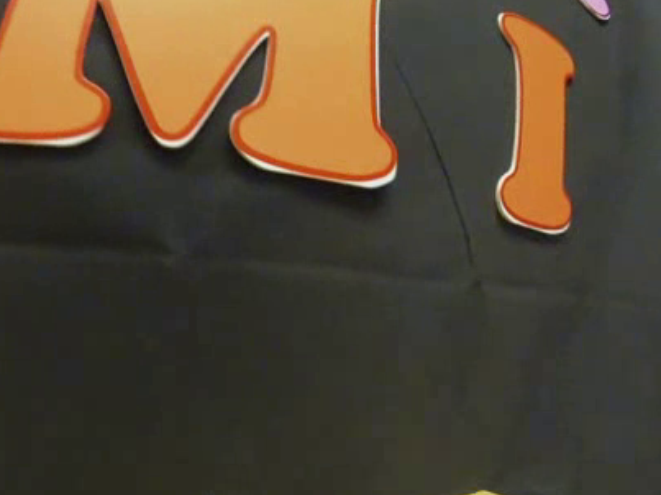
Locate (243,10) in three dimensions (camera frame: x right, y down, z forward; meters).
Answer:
(-0.070, -0.266, 0.463)

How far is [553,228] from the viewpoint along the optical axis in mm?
763

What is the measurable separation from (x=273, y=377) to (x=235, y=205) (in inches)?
7.29

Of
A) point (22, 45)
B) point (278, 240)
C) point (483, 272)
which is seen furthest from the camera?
point (483, 272)

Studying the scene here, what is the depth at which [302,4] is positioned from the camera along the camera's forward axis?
50.3cm

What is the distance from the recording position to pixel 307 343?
50.1 cm

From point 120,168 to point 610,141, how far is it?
0.894 meters

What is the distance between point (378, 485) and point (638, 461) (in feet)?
2.346

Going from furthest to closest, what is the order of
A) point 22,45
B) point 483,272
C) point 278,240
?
point 483,272, point 278,240, point 22,45

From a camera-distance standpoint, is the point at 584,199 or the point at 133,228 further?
the point at 584,199

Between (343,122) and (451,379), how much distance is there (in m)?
0.378

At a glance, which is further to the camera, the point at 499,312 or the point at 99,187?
the point at 499,312

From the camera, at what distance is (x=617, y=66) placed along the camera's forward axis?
0.960 metres

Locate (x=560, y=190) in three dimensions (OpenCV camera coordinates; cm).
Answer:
(36.8, -11.2, 77.8)

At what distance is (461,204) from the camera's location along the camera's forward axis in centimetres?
63.4

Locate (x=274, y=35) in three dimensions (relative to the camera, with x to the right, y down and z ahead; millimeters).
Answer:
(-43, -240, 480)

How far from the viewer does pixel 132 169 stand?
399 millimetres

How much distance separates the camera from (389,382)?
56.9cm

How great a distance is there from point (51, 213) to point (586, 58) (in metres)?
0.966

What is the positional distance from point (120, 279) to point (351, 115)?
300 mm

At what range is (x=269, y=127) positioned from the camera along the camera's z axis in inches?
18.59

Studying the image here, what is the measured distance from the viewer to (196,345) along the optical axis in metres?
0.430
